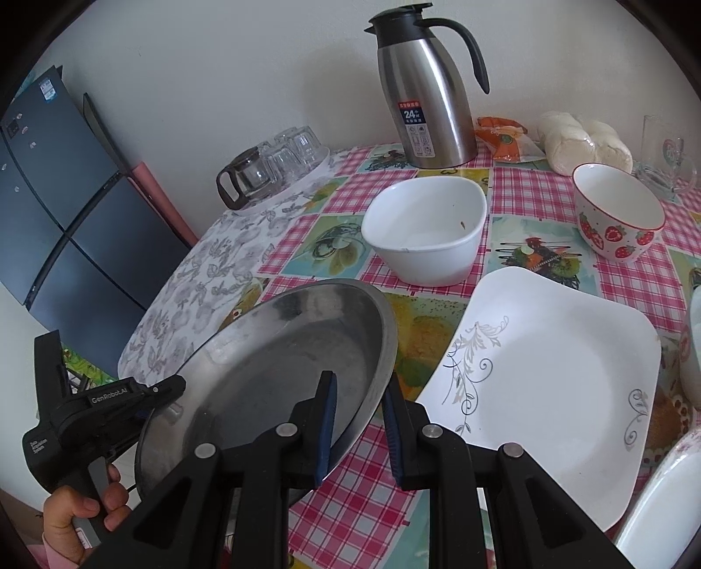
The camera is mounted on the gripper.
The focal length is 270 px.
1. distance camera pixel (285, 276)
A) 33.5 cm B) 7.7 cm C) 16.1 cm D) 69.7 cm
A
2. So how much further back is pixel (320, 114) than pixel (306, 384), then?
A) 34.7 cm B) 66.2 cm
A
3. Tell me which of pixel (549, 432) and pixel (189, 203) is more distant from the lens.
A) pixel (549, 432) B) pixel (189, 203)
B
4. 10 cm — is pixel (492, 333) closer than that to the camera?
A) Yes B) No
B
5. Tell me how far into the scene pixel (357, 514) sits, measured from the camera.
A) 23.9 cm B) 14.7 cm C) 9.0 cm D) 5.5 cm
B
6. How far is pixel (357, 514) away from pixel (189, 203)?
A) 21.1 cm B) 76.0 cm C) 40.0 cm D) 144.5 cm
D
